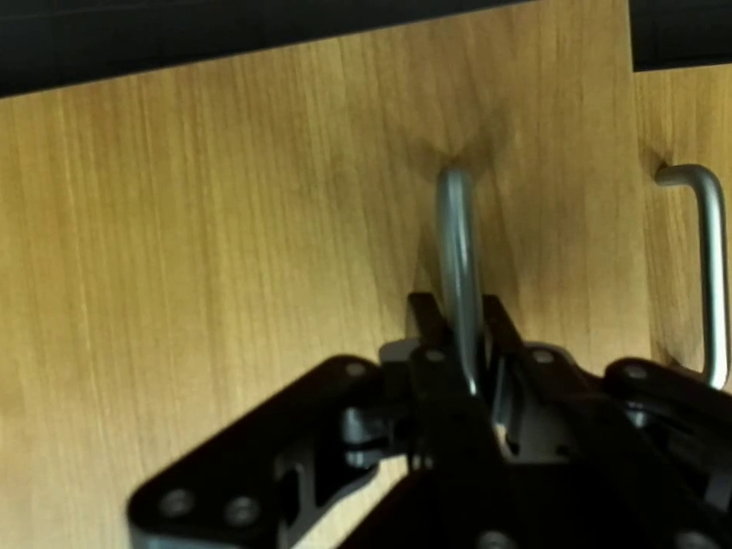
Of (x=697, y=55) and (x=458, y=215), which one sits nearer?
(x=458, y=215)

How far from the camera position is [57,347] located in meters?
0.215

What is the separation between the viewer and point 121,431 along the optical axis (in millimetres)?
216

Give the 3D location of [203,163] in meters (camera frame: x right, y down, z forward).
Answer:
(-0.056, -0.038, 0.192)

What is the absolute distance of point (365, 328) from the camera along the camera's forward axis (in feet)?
0.622

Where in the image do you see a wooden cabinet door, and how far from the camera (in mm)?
(173, 252), 201 mm

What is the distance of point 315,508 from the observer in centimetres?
10.8

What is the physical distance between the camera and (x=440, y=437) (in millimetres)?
93

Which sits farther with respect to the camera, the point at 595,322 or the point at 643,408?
the point at 595,322

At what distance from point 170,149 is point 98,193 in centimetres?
3.4

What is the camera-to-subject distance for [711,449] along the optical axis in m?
0.106

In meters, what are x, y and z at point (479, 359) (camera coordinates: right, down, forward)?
(0.031, 0.023, 0.153)

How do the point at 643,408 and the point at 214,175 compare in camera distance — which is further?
the point at 214,175

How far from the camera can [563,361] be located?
12.7cm

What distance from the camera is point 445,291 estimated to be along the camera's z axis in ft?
0.523

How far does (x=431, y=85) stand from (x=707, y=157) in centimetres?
17.2

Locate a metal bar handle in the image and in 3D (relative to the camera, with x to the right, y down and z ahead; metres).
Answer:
(457,229), at (0.026, -0.013, 0.157)

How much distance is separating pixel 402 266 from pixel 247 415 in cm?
9.1

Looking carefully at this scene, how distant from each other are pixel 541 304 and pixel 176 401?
13.7cm
